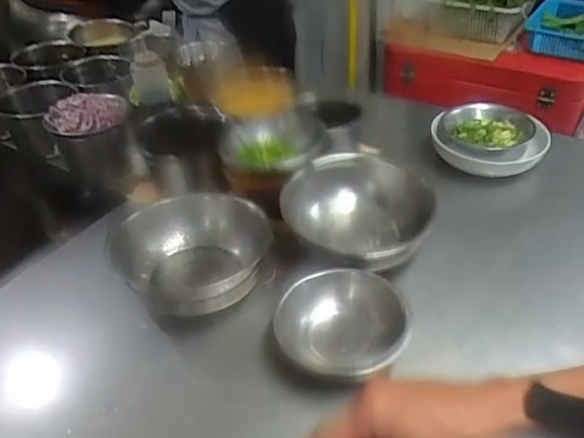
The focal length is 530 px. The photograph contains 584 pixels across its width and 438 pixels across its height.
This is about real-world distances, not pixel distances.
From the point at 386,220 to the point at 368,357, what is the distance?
27.8cm

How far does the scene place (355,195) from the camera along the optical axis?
32.88 inches

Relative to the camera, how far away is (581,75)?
4.887 ft

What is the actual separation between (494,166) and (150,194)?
635 millimetres

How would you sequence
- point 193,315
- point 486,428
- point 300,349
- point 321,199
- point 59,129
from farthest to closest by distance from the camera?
point 59,129, point 321,199, point 193,315, point 300,349, point 486,428

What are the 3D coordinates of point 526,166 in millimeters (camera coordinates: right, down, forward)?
(414, -91, 921)

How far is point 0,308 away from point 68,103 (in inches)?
20.97

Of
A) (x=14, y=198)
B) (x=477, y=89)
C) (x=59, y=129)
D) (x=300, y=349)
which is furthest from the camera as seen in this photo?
(x=477, y=89)

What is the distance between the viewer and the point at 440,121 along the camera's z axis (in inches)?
39.20

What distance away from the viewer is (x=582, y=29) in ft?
5.11

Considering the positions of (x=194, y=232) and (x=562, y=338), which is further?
(x=194, y=232)

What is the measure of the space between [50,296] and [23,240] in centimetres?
91.3

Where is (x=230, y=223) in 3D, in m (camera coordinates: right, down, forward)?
(-0.095, 0.009, 0.844)

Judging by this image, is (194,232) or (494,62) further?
(494,62)

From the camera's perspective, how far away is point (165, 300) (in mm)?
706

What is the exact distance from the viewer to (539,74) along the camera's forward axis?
155.5cm

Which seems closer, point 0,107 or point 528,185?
point 528,185

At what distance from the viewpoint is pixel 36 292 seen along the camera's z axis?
0.78 m

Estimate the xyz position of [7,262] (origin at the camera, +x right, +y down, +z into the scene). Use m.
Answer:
(-0.823, 0.133, 1.601)

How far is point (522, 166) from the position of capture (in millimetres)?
923

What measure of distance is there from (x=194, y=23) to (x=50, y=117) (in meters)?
0.63

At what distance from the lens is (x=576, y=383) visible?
0.36 meters

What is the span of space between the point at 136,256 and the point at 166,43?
83.4 centimetres
